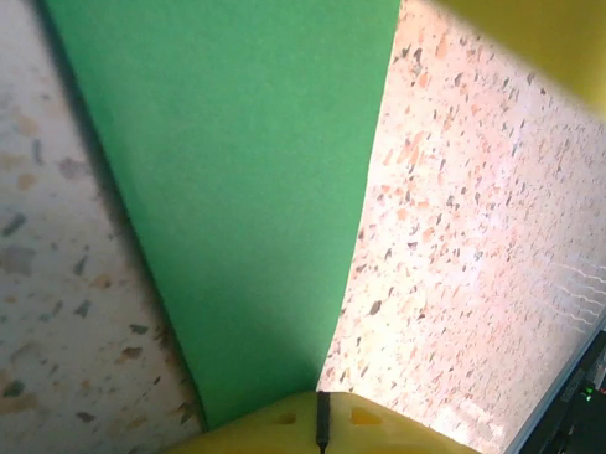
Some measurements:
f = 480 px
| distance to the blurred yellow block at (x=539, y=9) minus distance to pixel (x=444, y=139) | -5.7 cm |
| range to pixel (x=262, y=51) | 5.6 cm |
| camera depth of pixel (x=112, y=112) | 4.7 cm |
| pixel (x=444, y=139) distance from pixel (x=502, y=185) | 4.2 cm |
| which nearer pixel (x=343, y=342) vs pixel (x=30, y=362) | pixel (x=30, y=362) |
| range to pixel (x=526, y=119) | 12.7 cm |
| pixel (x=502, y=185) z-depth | 13.0 cm |
